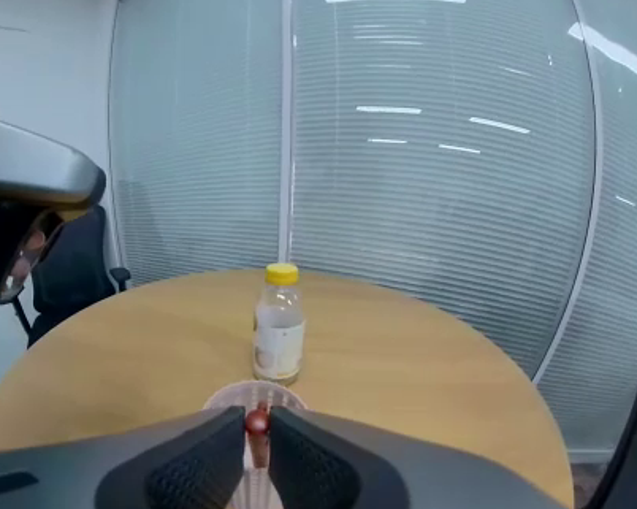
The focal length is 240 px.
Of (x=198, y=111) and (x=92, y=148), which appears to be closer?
(x=198, y=111)

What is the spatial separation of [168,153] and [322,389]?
1186 millimetres

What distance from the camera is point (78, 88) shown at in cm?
90.0

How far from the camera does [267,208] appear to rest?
0.93 metres

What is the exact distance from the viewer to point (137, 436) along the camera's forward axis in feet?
0.16

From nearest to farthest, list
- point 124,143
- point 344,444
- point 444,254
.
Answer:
point 344,444, point 444,254, point 124,143

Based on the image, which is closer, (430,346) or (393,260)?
(430,346)

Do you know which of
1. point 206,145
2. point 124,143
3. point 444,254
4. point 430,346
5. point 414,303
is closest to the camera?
point 430,346

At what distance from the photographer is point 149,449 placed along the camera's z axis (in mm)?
46

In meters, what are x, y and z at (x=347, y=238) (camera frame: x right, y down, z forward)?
(0.106, -0.057, 0.884)

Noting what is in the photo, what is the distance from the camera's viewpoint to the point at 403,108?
0.75m

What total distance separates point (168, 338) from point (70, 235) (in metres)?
1.24

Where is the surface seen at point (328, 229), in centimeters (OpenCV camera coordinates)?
(3.8, -9.2, 89.0)

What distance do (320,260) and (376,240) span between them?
0.703 ft

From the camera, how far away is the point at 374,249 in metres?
0.87

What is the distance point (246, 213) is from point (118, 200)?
915mm

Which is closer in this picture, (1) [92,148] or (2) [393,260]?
(2) [393,260]

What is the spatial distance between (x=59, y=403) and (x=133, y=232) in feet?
4.09

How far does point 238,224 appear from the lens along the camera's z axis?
3.178ft

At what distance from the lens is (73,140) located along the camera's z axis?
3.115 feet

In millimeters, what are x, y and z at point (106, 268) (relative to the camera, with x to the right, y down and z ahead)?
(-1320, 56, 1133)

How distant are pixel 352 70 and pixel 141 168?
108.7 cm

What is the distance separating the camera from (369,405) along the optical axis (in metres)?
0.31
